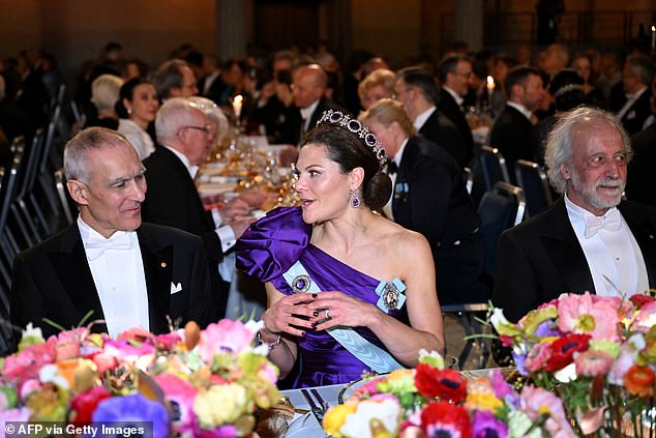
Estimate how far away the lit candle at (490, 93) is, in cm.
896.9
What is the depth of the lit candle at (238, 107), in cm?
676.2
